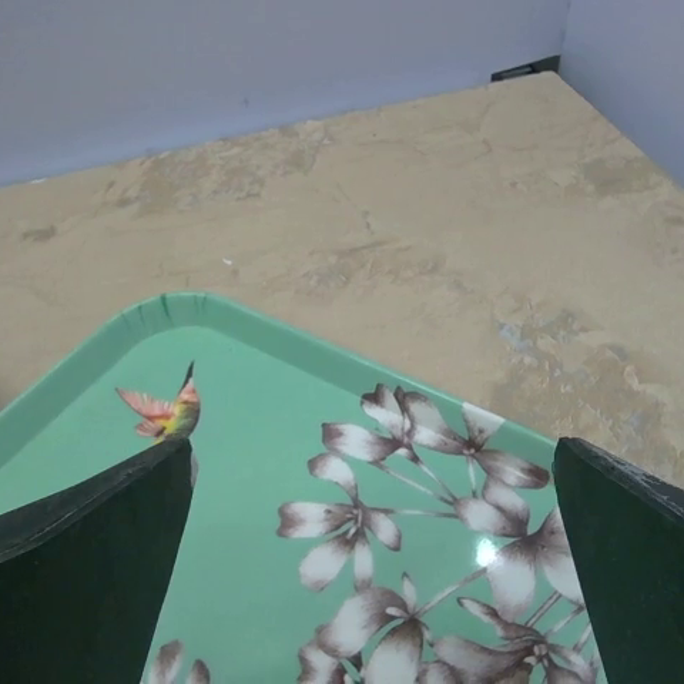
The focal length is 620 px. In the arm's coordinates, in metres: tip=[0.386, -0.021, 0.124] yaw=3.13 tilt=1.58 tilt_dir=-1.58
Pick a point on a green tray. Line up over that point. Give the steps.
Green tray: at (374, 569)
Going straight down, the gripper lands at: (401, 622)
Offset right in the image ≈ -0.010 m
Offset up in the image ≈ 0.020 m
Image right, in the arm's axes = (cos(yaw), sin(yaw)) = (cos(3.13), sin(3.13)) = (-1.000, 0.012)
Image up, in the arm's axes = (-sin(yaw), cos(yaw)) = (-0.012, -1.000)
Move = offset right * image right + offset up * image up = -0.010 * (-1.000, 0.012) + 0.020 * (-0.012, -1.000) = (0.010, -0.020) m
Goal = tip + move = (0.386, -0.021) + (0.010, -0.020) = (0.396, -0.041) m
Length of the move = sqrt(0.010^2 + (-0.020)^2) = 0.022 m
Lined up before moving (within 0.02 m)? 0.022 >= 0.02, so no
